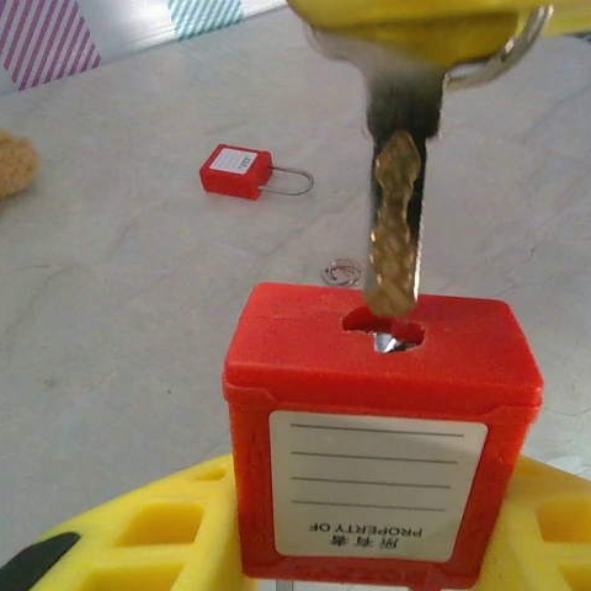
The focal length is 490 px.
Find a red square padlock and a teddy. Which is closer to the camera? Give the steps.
Red square padlock: at (376, 458), depth ~ 6.4 cm
Teddy: at (4, 159), depth ~ 35.1 cm
Comparison: 6.4 < 35.1
Closer to the camera: red square padlock
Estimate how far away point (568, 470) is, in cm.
25.1
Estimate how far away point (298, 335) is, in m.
0.064
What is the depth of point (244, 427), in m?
0.062
